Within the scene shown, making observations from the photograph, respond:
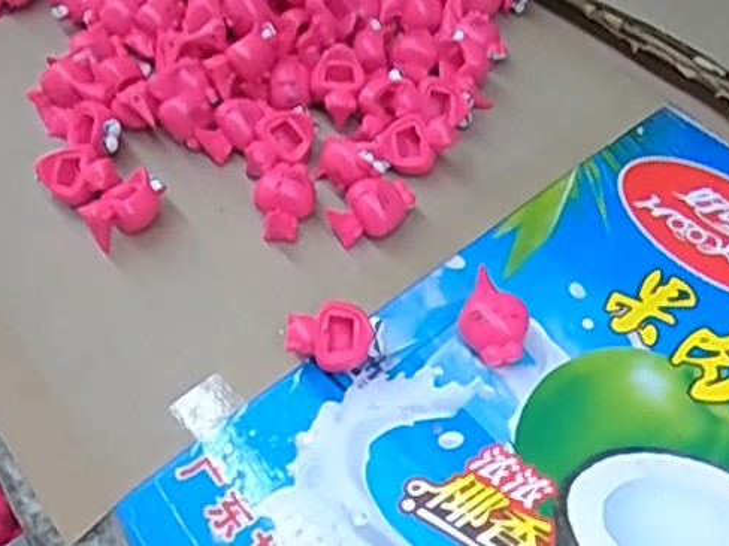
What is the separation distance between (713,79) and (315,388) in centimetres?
22.8

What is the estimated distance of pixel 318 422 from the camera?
0.32 meters

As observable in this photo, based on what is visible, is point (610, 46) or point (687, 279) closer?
point (687, 279)

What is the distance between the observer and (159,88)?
1.308 ft

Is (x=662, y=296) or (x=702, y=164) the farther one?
(x=702, y=164)

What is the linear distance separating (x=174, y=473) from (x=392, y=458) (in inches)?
3.10

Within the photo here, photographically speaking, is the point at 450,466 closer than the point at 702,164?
Yes

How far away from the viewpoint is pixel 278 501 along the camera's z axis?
1.015 feet

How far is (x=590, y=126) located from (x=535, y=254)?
3.19 inches

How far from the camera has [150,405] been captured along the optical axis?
0.34 m

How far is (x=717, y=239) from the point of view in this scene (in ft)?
1.18

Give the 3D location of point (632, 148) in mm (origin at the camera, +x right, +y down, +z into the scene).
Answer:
(122, -57, 395)

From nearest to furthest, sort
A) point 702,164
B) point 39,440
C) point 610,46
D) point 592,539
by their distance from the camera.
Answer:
point 592,539
point 39,440
point 702,164
point 610,46

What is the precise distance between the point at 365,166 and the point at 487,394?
11.1 centimetres

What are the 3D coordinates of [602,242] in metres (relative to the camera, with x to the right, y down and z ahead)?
(0.100, -0.013, 0.364)

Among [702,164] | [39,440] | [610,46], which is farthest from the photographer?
[610,46]

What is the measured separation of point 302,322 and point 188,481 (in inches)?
2.72

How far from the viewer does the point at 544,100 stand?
42.2 cm

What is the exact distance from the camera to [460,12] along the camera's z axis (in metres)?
0.44

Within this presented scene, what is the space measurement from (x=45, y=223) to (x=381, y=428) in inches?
6.98

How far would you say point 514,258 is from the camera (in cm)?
36.3

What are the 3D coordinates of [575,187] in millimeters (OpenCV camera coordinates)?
(93, -38, 384)

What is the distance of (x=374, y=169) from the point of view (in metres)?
0.37
